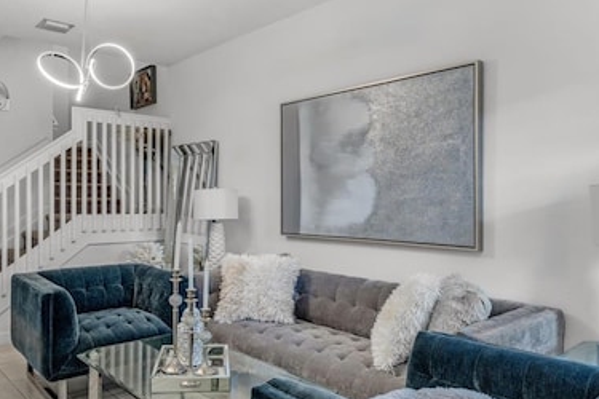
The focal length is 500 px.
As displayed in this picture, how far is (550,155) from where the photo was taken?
2794 mm

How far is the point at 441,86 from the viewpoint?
10.3ft

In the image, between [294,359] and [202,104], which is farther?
[202,104]

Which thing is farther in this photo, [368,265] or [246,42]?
[246,42]

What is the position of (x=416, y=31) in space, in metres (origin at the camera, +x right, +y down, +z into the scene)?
(0.73, -1.08, 3.34)

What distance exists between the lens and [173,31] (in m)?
4.34

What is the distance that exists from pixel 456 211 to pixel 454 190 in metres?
0.12

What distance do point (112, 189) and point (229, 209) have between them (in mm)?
1515

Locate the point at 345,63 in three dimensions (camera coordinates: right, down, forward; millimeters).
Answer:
(320, -994, 3714)

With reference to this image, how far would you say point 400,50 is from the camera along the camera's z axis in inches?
134

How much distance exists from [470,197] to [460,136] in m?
0.36

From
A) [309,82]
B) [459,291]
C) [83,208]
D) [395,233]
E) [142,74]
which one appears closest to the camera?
[459,291]

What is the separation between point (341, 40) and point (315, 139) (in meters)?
0.74

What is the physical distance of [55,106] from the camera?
18.5 feet

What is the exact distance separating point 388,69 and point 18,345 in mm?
3126

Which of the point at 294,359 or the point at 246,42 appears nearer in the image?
the point at 294,359

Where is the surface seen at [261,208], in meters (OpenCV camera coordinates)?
(-0.35, 0.08, 4.39)

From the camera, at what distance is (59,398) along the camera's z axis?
283 centimetres

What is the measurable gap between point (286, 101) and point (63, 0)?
1.87 metres

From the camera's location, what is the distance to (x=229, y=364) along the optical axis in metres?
2.39

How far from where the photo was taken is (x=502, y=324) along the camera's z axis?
241 cm

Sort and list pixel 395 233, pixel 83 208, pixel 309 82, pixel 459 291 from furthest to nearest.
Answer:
pixel 83 208, pixel 309 82, pixel 395 233, pixel 459 291

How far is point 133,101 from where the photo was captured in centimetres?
602
